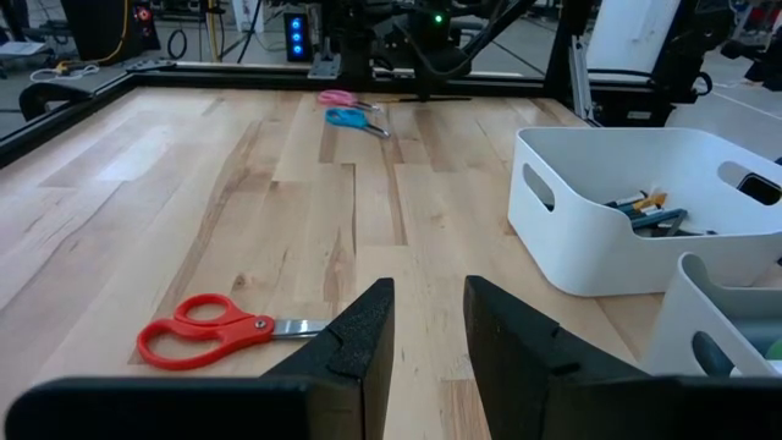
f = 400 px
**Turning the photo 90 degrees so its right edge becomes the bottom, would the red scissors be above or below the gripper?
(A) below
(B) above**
(B)

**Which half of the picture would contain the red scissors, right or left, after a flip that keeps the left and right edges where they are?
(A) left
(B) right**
(A)

